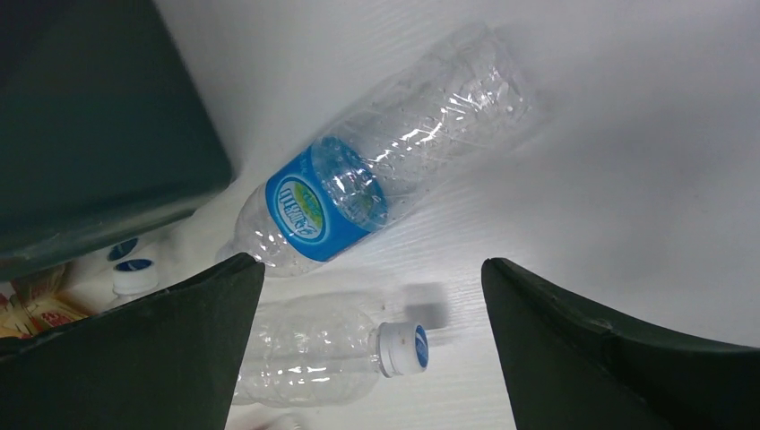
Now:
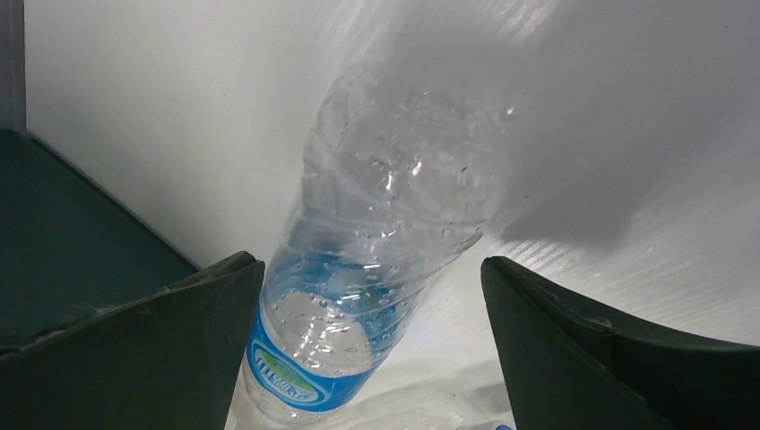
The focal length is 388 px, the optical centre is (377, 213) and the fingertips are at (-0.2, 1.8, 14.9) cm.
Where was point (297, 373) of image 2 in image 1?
[321, 205]
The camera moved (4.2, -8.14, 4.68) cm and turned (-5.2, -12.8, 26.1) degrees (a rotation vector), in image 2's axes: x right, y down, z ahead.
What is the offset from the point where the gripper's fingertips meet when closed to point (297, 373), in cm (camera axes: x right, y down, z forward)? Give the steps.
Match in image 1: (321, 205)
Lens distortion: small
Corrected for the turn = (321, 205) rotated by (5.2, 12.8, -26.1) degrees = (399, 177)
Shift in y = 177 − 373 = -196 px
Pixels from centre = 177 − 213 = -36 px
Depth = (focal length × move down − pixels from centre × move ahead) ÷ shift = (388 × (-8.14) − (-36) × 4.68) ÷ (-196) = (-3158.32 − (-168.48)) ÷ (-196) = -2989.84 ÷ (-196) = 15.3 cm
Right of the camera = (x − centre x) × depth ÷ focal length = (297 − 377) × 15.3 ÷ 388 = -3.2 cm
Down from the camera = (y − centre y) × depth ÷ focal length = (373 − 213) × 15.3 ÷ 388 = 6.3 cm
Offset = (right, down, depth) − fingertips = (-3.2, 6.3, 15.3) − (-0.2, 1.8, 14.9) = (-3.0, 4.5, 0.4) cm
Would the fingertips close on that exact spot? no
